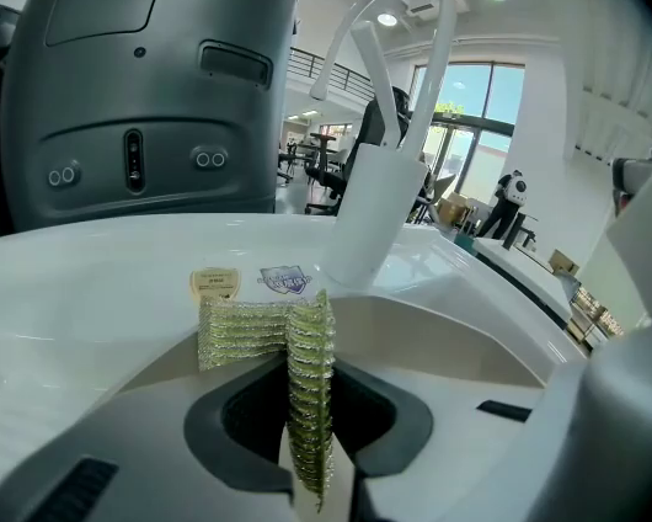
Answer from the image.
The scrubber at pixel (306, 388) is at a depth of 8.2 centimeters.
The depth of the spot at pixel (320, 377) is 8.2 centimeters.
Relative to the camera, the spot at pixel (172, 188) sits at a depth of 21.7 centimeters.
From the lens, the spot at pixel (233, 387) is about 6.1 centimeters away.
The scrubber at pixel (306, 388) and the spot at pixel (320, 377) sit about 1.0 centimeters from each other.
